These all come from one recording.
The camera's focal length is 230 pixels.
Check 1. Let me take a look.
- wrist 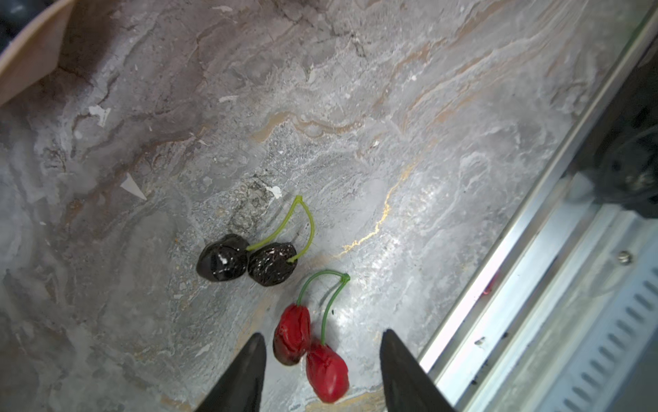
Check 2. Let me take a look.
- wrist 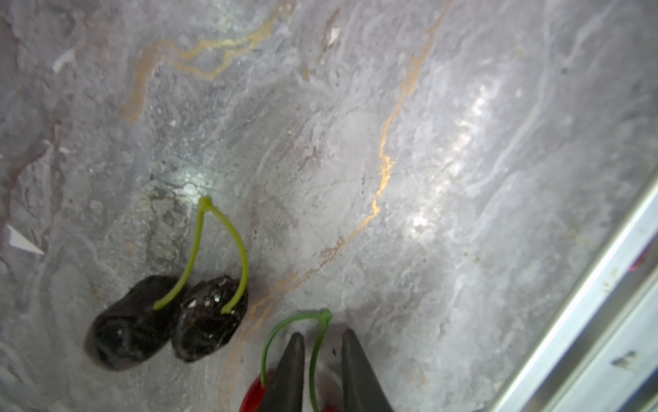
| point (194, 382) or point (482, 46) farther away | Point (194, 382) |
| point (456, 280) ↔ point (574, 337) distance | 4.9 centimetres |
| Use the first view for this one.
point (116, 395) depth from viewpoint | 15.5 centimetres |
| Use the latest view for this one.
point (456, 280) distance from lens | 8.6 centimetres |
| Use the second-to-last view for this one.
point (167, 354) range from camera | 15.6 centimetres |
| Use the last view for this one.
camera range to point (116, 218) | 10.0 centimetres |
